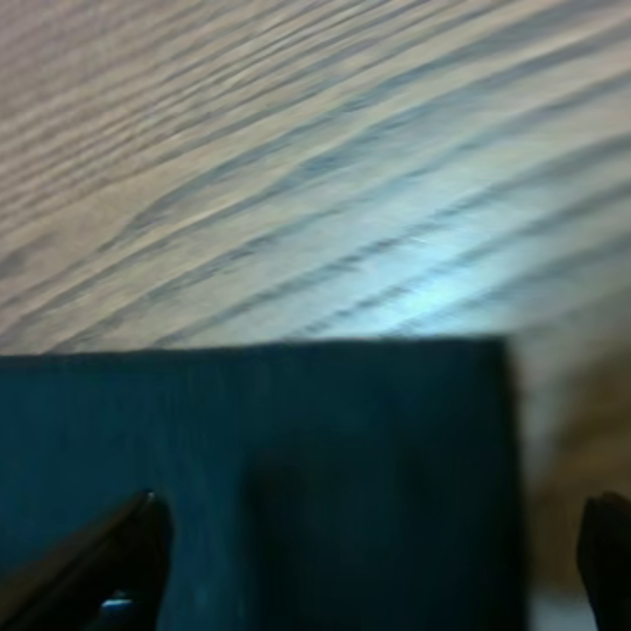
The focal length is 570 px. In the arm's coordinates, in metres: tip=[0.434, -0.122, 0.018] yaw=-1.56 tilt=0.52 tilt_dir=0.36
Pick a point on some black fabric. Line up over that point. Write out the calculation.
Black fabric: at (321, 453)
Spot straight below the gripper: (393, 490)
Gap right in the image ≈ -0.015 m
Gap up in the image ≈ 0.006 m
Image right, in the arm's axes = (cos(yaw), sin(yaw)) = (cos(-1.56), sin(-1.56)) = (0.011, -1.000)
Image up, in the arm's axes = (-sin(yaw), cos(yaw)) = (1.000, 0.011)
Move = gap right × image right + gap up × image up = -0.015 × (0.011, -1.000) + 0.006 × (1.000, 0.011) = (0.006, 0.015) m
Goal = tip + move = (0.434, -0.122) + (0.006, 0.015) = (0.440, -0.107) m
Distance to move = √(0.006² + 0.015²) = 0.016 m
Lined up already (within 0.02 m)? 0.016 < 0.02, so yes
